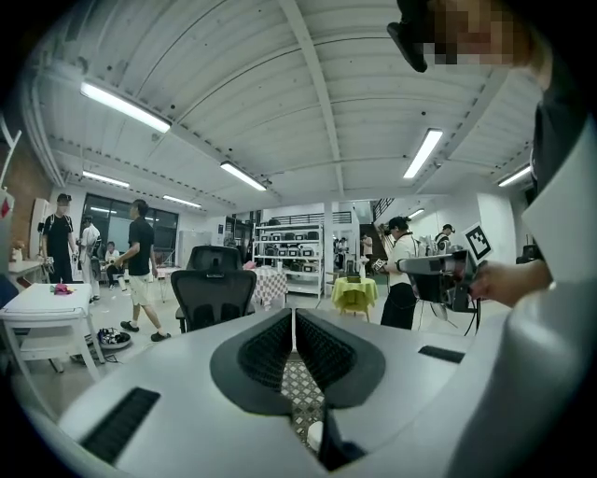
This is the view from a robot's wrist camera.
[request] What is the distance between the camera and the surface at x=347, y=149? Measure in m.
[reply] About 2.160 meters
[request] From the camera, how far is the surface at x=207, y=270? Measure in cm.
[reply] About 71.1 centimeters
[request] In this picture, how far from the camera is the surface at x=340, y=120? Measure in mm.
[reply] About 1556 millimeters
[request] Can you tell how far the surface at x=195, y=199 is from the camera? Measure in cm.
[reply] About 386.1 centimeters
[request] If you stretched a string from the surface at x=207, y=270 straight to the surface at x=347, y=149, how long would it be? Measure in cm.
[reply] About 268.4 centimeters
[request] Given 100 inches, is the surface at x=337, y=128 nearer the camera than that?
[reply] Yes
